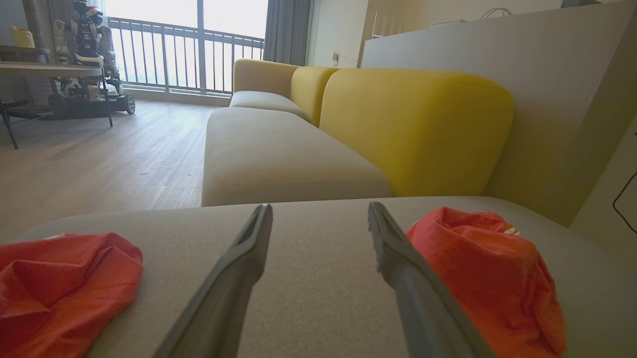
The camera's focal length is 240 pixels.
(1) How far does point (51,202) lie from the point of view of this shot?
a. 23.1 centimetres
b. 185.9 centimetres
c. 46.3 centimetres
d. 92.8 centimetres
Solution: d
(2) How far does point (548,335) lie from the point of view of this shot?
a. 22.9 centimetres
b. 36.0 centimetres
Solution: a
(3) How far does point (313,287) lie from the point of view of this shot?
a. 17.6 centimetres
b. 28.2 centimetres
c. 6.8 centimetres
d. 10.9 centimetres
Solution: b
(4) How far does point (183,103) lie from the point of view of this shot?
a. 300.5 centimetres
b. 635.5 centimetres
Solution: a
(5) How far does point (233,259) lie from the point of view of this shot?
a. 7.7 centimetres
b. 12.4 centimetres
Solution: a
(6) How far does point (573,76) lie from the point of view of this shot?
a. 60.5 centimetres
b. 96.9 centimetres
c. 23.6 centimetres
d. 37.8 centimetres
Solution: a
